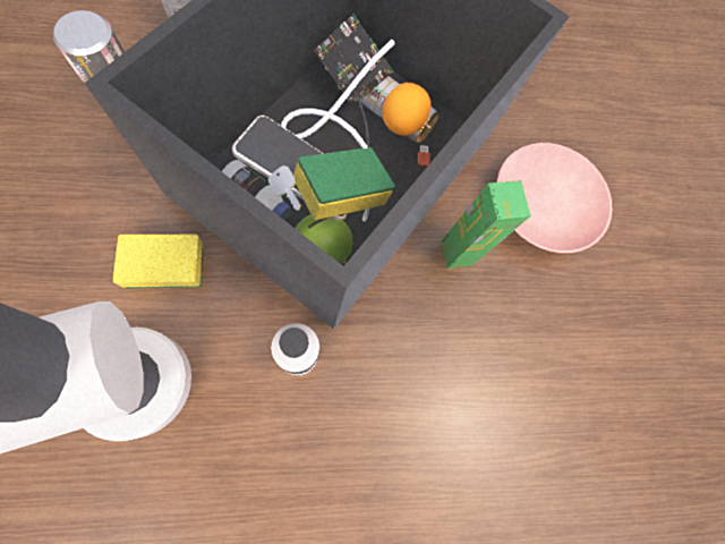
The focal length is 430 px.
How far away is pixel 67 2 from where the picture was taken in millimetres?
665

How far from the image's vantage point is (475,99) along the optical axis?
24.85 inches

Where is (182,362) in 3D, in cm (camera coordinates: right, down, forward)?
(-21.2, 10.6, 50.6)

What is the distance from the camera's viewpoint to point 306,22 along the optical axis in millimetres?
586

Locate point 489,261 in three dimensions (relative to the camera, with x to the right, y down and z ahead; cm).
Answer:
(18.4, -1.6, 62.1)

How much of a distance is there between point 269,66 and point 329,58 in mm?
86

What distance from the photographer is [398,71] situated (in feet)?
2.26

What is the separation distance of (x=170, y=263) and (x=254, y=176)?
0.15 m

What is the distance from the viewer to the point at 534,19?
0.49m

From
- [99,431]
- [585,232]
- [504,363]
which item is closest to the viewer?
[99,431]

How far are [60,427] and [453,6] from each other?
1.987 feet

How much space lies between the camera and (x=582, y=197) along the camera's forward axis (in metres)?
0.65

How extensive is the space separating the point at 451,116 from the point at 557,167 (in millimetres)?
183

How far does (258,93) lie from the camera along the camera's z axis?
0.60 meters

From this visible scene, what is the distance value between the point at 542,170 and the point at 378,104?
27.1 cm

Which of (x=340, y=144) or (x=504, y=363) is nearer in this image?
(x=504, y=363)

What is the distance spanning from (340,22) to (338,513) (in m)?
0.69

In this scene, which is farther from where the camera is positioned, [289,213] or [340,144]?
[340,144]

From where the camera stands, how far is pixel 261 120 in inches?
19.37

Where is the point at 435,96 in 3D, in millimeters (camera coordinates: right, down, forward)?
(116, -277, 679)

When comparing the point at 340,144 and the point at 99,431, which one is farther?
the point at 340,144

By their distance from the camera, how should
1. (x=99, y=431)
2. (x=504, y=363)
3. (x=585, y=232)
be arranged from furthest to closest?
(x=585, y=232) → (x=504, y=363) → (x=99, y=431)

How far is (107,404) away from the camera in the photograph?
0.32 metres
